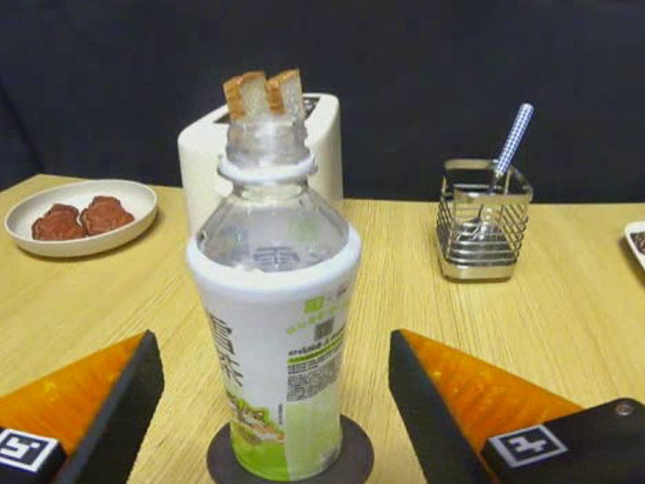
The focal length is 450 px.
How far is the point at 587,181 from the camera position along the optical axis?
52.2 centimetres

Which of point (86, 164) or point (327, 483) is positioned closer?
point (327, 483)

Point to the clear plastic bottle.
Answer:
(274, 308)

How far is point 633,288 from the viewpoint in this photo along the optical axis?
35.0cm

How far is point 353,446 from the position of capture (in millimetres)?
207

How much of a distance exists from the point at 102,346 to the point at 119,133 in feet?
1.463

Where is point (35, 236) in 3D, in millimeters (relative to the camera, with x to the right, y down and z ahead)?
(-322, 7, 440)

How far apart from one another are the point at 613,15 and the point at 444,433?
556 mm

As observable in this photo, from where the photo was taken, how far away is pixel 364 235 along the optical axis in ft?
1.586

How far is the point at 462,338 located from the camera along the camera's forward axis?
32.9 cm

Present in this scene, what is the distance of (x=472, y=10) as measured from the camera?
427 millimetres

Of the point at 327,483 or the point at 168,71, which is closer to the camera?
the point at 327,483

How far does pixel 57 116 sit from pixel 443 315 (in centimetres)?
68.0

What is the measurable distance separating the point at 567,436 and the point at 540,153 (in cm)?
51.6

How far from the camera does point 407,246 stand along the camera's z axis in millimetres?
464

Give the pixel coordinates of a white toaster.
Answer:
(206, 159)

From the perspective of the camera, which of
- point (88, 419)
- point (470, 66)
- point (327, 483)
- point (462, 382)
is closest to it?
point (88, 419)

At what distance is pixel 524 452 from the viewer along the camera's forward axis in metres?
0.078

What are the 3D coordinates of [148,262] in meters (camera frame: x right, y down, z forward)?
(-0.171, 0.029, 0.428)
